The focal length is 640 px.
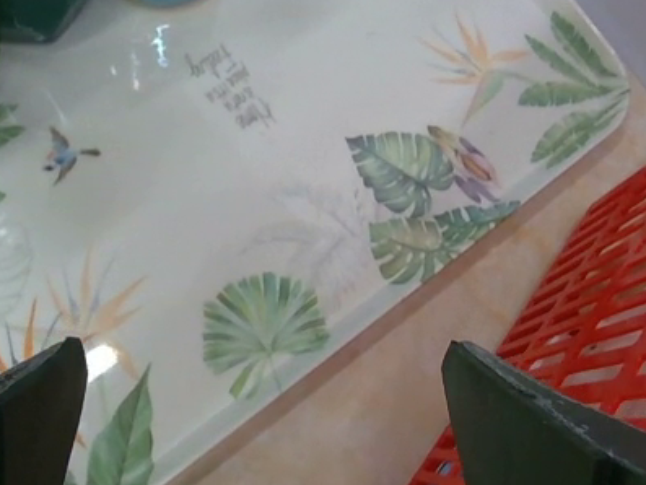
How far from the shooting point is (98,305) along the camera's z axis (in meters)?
0.332

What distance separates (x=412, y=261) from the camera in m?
0.382

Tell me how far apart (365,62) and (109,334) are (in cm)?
22.8

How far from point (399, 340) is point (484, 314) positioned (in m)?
0.057

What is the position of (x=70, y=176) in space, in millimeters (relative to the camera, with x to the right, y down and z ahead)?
(-139, -36, 345)

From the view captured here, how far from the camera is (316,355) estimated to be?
0.353 metres

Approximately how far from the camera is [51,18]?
339mm

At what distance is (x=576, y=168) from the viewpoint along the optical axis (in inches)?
17.08

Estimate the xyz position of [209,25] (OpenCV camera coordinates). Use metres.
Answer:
(-0.070, -0.132, 0.389)

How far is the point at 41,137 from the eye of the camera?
0.347m

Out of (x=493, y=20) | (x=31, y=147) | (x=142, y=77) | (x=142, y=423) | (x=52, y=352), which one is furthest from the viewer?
(x=493, y=20)

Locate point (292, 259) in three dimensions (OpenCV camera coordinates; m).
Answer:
(-0.018, 0.010, 0.364)

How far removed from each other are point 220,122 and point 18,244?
0.433ft

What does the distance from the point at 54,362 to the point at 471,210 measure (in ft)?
1.040

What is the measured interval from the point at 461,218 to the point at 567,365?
0.484 ft

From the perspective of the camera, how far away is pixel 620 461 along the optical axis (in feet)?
0.267

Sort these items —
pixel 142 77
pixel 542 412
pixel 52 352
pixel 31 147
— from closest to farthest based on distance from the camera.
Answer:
pixel 542 412
pixel 52 352
pixel 31 147
pixel 142 77

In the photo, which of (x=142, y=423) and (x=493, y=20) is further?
(x=493, y=20)

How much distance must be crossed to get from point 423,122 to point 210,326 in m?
0.185

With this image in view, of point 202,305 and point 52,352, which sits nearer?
point 52,352

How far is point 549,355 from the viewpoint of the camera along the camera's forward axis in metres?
0.298

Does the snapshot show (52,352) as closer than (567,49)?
Yes

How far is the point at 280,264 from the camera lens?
1.187ft
